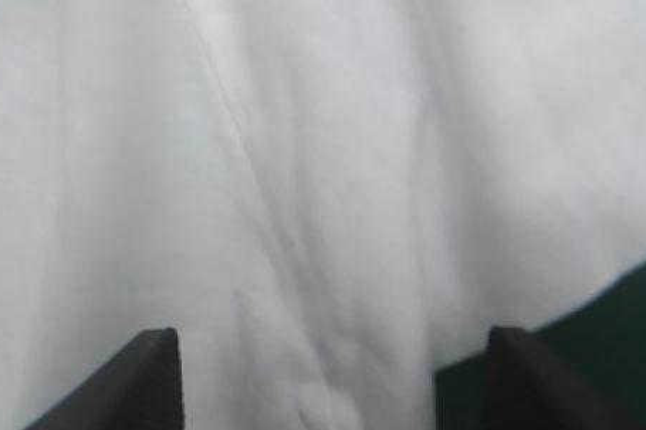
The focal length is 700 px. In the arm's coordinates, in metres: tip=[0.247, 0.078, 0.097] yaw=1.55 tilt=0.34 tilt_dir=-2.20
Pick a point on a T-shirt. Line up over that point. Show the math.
T-shirt: pixel (328, 131)
Spot straight below the gripper: (349, 344)
Error right in the image ≈ -0.005 m
Error up in the image ≈ 0.042 m
Image right, in the arm's axes = (cos(yaw), sin(yaw)) = (cos(1.55), sin(1.55)) = (0.021, 1.000)
Image up, in the arm's axes = (-sin(yaw), cos(yaw)) = (-1.000, 0.021)
Move = error right · image right + error up · image up = -0.005 · (0.021, 1.000) + 0.042 · (-1.000, 0.021) = (-0.042, -0.004) m
Target = tip + move = (0.247, 0.078) + (-0.042, -0.004) = (0.205, 0.074) m
Length of the move = √((-0.042)² + (-0.004)²) = 0.042 m
Lined up already (within 0.02 m)? 0.042 ≥ 0.02, so no
